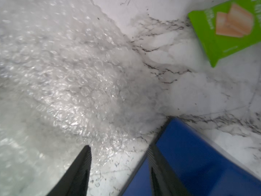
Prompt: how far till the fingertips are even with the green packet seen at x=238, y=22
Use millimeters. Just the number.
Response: 64

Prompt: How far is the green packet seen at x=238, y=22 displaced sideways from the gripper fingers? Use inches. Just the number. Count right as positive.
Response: +4.4

